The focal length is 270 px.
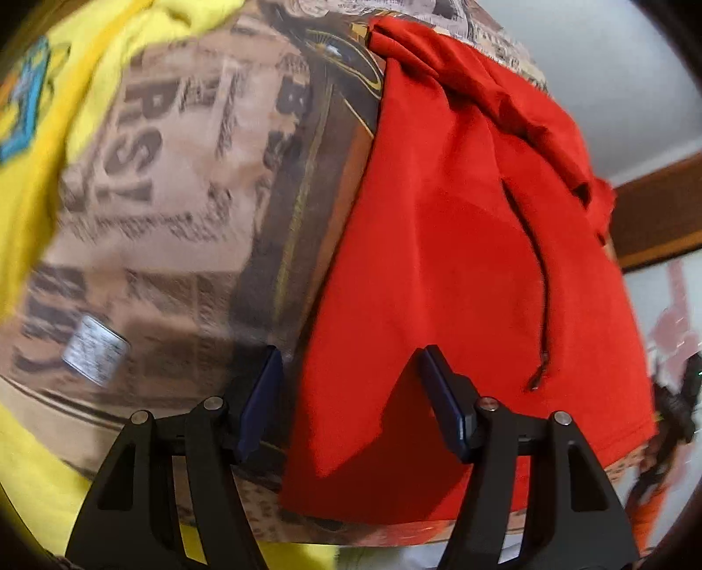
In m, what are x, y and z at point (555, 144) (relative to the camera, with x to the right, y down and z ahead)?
(0.187, -0.128, 0.170)

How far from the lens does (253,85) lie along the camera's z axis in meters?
0.088

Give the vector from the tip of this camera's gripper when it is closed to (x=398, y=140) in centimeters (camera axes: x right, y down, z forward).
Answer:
(2.6, -11.3, 0.2)

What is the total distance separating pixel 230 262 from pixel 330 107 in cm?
8.7

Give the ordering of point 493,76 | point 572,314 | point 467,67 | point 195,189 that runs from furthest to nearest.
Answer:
point 493,76
point 467,67
point 572,314
point 195,189

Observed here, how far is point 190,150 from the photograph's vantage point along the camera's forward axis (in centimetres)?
7.9

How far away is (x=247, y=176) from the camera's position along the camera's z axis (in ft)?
0.309

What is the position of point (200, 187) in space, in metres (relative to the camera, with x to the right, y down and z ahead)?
(-0.056, -0.036, 0.084)

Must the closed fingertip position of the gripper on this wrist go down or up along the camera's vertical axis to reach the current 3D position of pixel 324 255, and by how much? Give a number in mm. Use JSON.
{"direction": "up", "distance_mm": 47}

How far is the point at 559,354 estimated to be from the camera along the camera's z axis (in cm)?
10.4

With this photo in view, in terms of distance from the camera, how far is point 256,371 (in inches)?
3.56

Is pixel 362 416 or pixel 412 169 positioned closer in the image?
pixel 362 416

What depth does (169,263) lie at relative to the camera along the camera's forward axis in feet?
0.271

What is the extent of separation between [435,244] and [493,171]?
8.7cm

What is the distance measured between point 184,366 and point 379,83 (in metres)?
0.199

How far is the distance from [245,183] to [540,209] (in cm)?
17.8

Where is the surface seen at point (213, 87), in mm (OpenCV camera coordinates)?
(-56, -80, 77)

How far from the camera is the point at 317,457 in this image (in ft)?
0.316

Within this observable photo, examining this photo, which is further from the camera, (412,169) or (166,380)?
(412,169)

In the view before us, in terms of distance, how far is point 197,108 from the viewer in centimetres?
7.6

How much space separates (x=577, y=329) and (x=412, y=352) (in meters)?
0.102

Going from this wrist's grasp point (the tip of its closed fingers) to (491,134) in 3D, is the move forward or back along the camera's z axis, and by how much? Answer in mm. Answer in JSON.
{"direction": "forward", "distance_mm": 48}

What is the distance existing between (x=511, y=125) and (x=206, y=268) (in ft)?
0.877

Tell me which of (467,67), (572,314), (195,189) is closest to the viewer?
(195,189)

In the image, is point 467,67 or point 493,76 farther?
point 493,76

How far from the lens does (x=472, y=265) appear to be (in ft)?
0.413

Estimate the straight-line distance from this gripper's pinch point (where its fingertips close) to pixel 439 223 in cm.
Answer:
8.1
